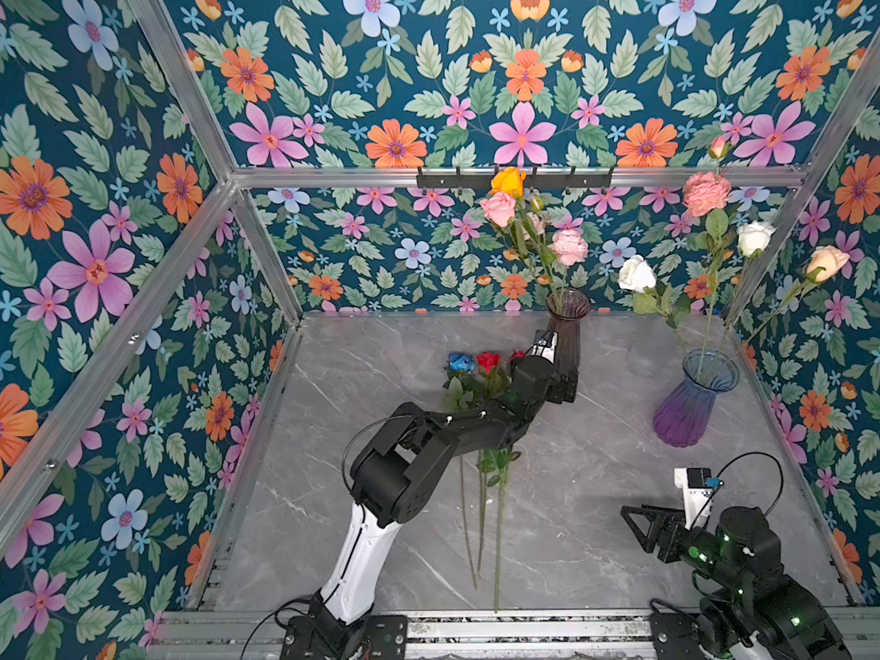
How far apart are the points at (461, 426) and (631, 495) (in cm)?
46.5
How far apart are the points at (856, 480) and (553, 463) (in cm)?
56.3
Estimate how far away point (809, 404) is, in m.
0.97
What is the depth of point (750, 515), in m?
0.60
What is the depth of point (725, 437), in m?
0.99
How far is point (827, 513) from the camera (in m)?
0.92
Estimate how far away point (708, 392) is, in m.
0.81
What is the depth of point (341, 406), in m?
1.05
